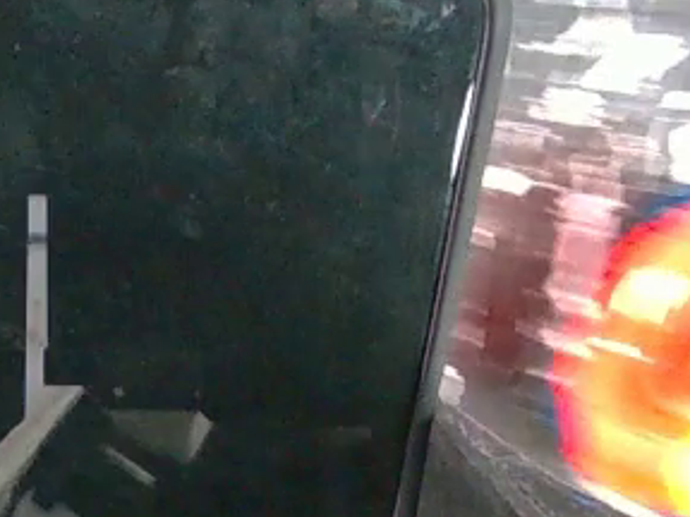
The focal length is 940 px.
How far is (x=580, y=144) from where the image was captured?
0.287m

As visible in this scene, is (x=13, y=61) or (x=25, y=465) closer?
(x=13, y=61)

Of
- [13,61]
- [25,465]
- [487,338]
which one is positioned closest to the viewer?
[13,61]

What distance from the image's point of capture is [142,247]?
4.65 inches

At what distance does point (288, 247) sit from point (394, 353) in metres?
0.022

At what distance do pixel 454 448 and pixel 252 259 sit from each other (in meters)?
0.037

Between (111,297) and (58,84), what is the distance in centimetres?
2.9

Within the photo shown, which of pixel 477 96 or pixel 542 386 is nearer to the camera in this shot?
pixel 477 96

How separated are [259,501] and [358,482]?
0.58 inches

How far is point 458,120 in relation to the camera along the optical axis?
0.118 m

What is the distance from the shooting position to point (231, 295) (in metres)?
0.123

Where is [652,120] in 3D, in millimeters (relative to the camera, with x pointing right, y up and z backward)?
(89, 40, -298)

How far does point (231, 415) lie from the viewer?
131 mm

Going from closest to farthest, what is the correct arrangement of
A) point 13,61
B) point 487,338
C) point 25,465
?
1. point 13,61
2. point 25,465
3. point 487,338

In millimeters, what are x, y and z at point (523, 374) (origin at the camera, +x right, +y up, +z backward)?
(55, -37, -310)

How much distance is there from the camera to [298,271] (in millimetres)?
123

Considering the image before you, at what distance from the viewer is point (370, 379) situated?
0.132 m

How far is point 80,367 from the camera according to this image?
12.4 centimetres

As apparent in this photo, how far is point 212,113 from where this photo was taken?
112 mm

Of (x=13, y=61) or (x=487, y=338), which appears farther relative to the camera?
(x=487, y=338)

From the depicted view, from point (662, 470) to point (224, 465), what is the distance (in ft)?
0.630

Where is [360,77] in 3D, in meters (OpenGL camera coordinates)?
(0.001, 0.021, -0.114)
